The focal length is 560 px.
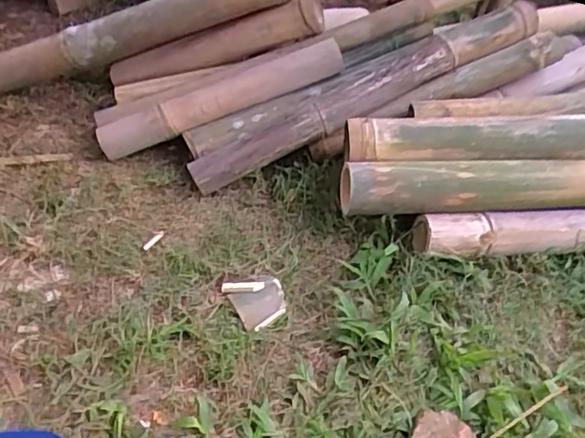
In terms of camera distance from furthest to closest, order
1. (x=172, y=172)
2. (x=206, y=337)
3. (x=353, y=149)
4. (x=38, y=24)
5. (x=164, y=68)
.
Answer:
(x=38, y=24)
(x=164, y=68)
(x=172, y=172)
(x=353, y=149)
(x=206, y=337)

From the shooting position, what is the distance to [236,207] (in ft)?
2.80

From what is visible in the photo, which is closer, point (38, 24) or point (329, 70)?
point (329, 70)

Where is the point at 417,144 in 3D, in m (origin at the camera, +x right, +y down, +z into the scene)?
(0.178, -0.107, 0.793)

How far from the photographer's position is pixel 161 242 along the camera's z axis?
31.32 inches

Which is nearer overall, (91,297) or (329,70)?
(91,297)

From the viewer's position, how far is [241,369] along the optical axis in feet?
2.21

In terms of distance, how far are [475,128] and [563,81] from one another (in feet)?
0.84

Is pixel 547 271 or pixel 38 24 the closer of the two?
pixel 547 271

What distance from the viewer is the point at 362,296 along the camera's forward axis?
2.448ft

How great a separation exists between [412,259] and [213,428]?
327 mm

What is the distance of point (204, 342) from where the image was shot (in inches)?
27.10

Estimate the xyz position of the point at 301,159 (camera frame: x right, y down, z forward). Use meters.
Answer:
(0.014, -0.095, 0.895)

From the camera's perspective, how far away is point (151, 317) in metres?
0.69

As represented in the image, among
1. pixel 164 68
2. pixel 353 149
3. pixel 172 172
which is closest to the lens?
pixel 353 149

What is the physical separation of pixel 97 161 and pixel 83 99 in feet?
0.64

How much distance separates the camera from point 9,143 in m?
0.94

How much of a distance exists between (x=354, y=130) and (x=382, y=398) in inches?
14.18

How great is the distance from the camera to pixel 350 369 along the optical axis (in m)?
0.66

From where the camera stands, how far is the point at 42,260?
76.3cm

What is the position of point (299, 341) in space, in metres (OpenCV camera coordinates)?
(0.009, 0.154, 0.708)

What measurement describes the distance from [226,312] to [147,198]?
246 mm

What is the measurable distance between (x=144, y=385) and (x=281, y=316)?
0.18 m
